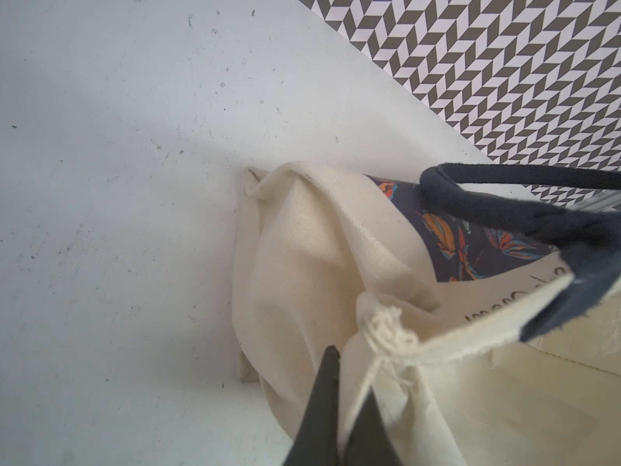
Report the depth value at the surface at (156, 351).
About 6.9in

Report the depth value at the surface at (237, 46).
About 12.9in

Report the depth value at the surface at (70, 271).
About 6.6in

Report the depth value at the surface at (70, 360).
About 5.9in

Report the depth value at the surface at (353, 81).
About 17.0in

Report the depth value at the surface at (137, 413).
About 6.2in

